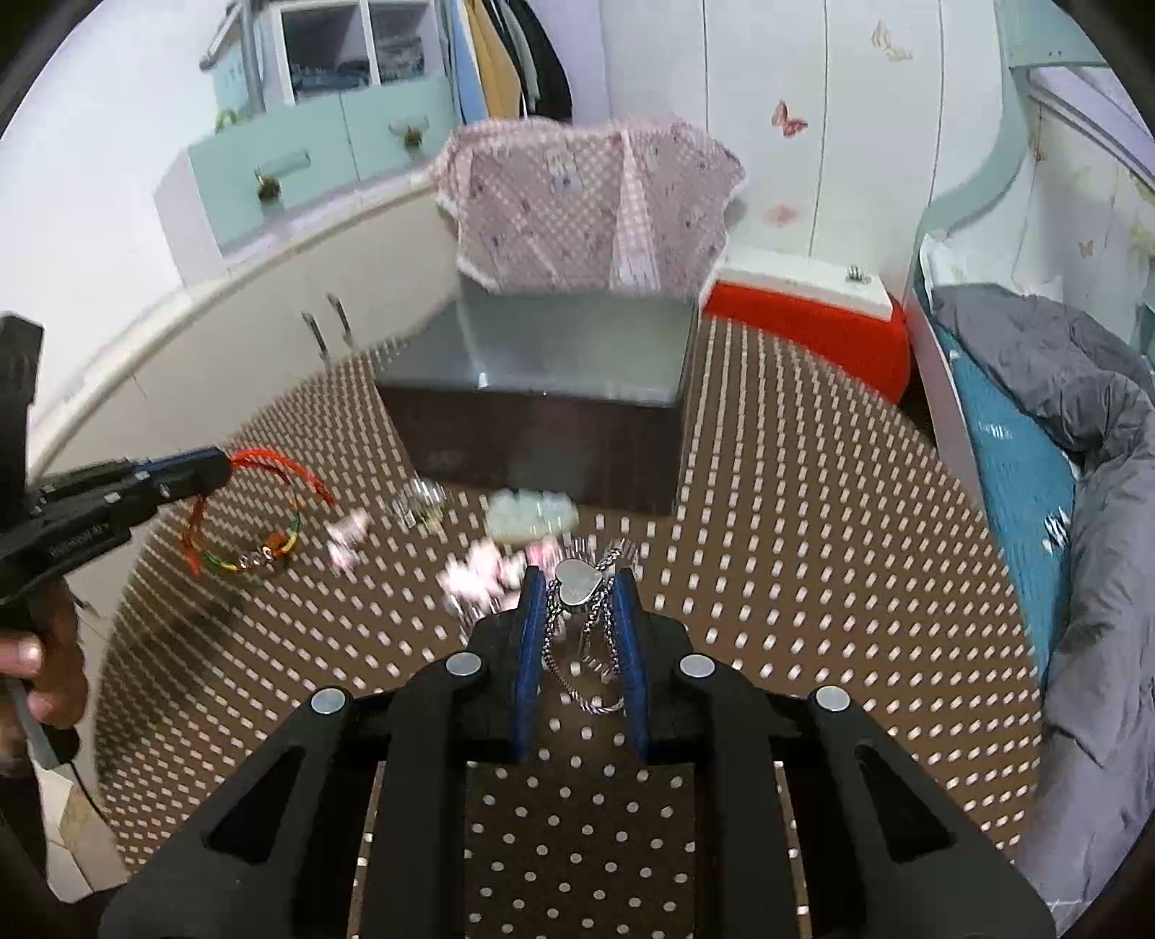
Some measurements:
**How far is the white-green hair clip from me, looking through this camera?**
~8 inches.

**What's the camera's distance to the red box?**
~45 inches.

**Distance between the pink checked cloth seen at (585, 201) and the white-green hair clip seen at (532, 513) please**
~33 inches.

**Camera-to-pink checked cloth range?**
~32 inches.

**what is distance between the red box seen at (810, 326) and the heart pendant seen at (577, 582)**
~51 inches.

